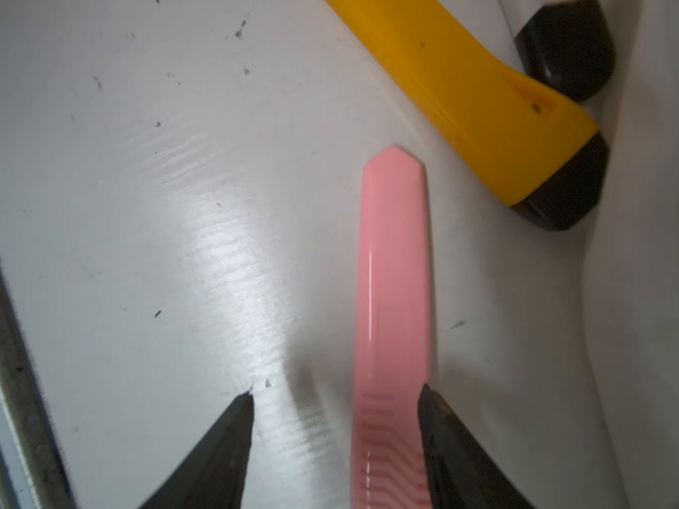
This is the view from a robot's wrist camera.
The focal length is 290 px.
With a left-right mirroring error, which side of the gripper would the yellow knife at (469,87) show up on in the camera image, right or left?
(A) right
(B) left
B
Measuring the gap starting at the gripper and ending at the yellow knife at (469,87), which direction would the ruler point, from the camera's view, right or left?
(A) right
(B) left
A
